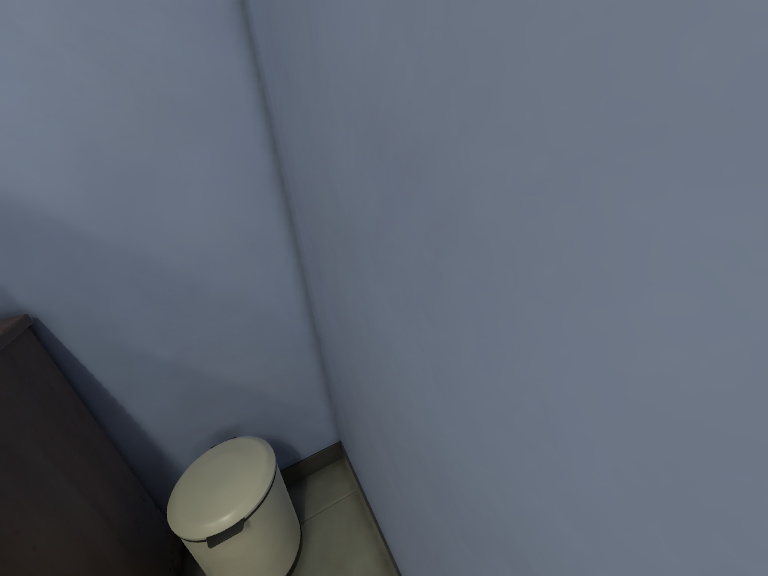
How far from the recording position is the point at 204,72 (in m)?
0.588

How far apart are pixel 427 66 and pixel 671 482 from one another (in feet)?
0.818

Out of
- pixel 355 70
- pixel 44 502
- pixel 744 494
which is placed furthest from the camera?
pixel 44 502

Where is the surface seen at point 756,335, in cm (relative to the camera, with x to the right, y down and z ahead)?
(11.6, 1.5, 9.1)

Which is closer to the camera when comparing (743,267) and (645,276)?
(743,267)

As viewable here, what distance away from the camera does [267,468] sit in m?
0.745

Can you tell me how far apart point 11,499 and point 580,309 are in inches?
31.82

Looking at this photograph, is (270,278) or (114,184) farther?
(270,278)

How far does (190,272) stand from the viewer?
69.5 cm

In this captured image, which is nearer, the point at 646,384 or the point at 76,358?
the point at 646,384

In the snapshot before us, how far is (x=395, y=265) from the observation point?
0.300 meters

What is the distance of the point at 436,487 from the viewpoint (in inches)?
14.42

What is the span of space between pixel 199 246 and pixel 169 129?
0.244 m

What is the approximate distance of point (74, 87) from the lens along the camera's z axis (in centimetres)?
51.5

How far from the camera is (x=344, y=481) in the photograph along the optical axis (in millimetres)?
1064

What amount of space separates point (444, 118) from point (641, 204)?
4.78 inches

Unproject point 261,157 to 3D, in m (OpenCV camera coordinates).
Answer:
(-0.288, -0.307, 0.683)

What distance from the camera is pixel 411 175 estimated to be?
231 mm

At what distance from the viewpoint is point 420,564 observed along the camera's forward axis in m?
0.545

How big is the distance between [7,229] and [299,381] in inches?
28.13

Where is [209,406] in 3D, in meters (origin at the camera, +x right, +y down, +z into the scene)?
(-0.498, 0.338, 0.829)

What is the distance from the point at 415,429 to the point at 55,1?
0.877 meters

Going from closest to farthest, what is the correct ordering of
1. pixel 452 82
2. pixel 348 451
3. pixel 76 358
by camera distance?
pixel 452 82 < pixel 76 358 < pixel 348 451
